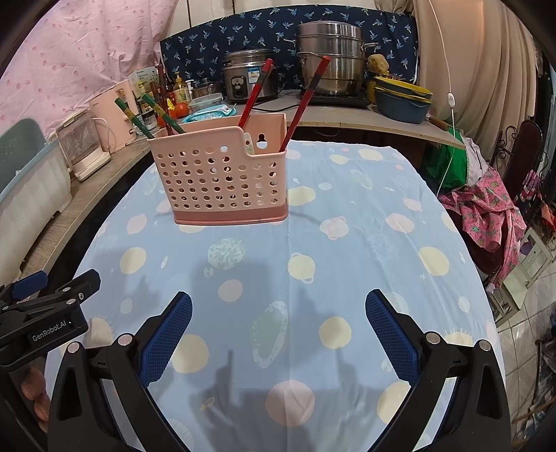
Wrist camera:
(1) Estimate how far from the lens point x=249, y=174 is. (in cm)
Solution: ~26.9 cm.
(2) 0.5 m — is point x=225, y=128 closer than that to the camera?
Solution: Yes.
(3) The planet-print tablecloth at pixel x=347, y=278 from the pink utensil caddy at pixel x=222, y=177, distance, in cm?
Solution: ~20.2 cm.
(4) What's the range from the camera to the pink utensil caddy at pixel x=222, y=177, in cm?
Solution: ~26.8 cm.
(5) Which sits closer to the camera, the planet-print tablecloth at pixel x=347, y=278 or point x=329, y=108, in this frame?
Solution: The planet-print tablecloth at pixel x=347, y=278.
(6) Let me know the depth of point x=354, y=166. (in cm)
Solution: ~42.6 cm.
